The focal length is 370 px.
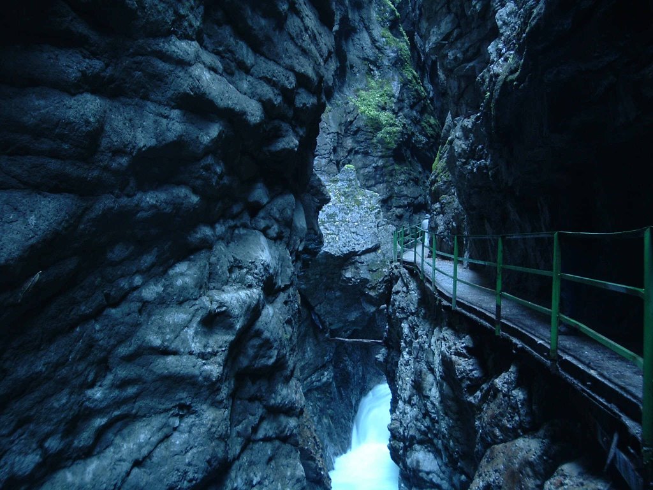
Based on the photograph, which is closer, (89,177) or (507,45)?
(89,177)

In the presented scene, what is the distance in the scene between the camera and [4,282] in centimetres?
304

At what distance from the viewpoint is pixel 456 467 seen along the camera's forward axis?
6012 mm

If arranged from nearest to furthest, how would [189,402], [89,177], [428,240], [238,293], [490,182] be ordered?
[89,177] → [189,402] → [238,293] → [490,182] → [428,240]

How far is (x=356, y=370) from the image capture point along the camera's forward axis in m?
18.7

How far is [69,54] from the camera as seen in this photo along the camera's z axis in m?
3.48

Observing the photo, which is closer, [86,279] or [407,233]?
[86,279]

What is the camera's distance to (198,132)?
462cm

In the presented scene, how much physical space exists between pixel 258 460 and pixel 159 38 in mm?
5784

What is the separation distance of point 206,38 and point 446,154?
8.85 m

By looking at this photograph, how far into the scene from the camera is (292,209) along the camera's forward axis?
7574 millimetres

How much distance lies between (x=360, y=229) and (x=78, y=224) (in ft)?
41.8

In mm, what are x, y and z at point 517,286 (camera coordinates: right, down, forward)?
(3447, 742, 6641)

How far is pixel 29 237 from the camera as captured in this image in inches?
123

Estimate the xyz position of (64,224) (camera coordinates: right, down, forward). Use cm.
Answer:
(-242, -19, 339)

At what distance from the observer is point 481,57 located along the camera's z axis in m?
7.80

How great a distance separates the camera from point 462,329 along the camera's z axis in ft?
19.3

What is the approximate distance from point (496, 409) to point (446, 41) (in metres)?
8.46

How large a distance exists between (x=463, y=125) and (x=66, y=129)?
7.28 metres

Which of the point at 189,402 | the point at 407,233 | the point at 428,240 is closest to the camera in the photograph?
the point at 189,402

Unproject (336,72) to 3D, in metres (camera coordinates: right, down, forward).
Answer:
(0.53, -9.22, 19.67)

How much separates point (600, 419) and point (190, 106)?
16.6ft

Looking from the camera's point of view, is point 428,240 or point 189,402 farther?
point 428,240
